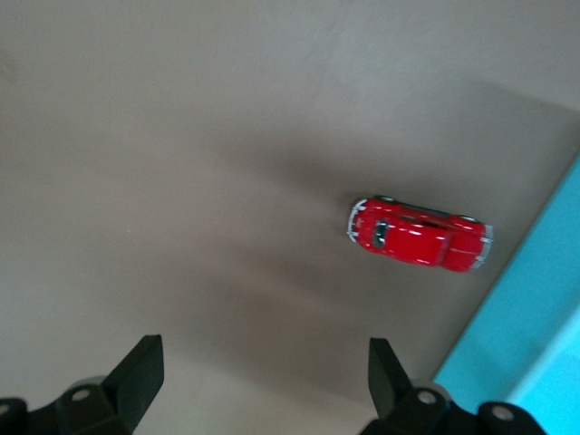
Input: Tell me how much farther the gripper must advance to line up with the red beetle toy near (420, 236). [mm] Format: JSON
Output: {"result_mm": 102}
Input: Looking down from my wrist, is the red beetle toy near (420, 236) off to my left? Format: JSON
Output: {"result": false}
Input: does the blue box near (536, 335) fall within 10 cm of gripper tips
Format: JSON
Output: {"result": false}
